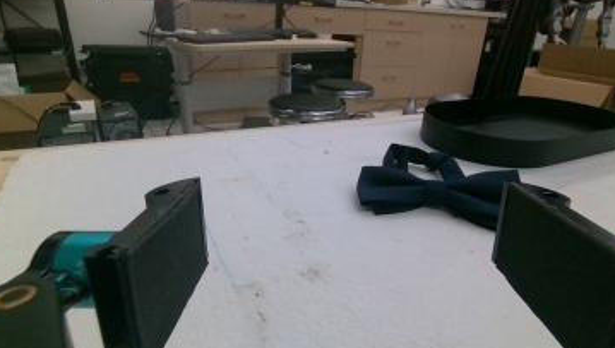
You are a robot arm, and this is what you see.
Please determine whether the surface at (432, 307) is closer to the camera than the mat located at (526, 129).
Yes.
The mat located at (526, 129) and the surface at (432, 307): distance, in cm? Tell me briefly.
About 42.6cm.
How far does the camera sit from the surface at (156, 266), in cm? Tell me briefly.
Roughly 7.5cm.
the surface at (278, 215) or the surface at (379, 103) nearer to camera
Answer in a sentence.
The closer one is the surface at (278, 215).
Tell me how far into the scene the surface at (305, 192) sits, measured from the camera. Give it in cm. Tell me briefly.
Roughly 30.1cm from the viewpoint.
